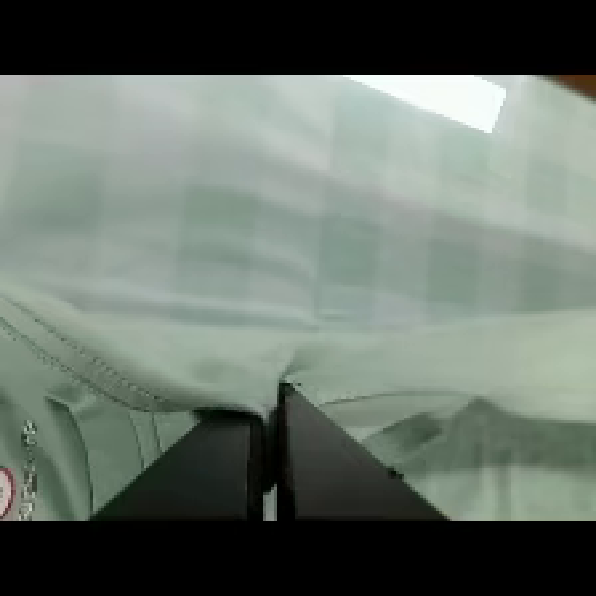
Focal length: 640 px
Question: Quick one: depth of the spot at (x=331, y=235)?
Answer: About 13.3 inches.

Question: Guess how far the spot at (x=94, y=97) is from the lens.
Answer: About 11.0 inches.

Question: Looking at this photo, what's the depth of the spot at (x=514, y=121)?
Answer: About 16.0 inches.

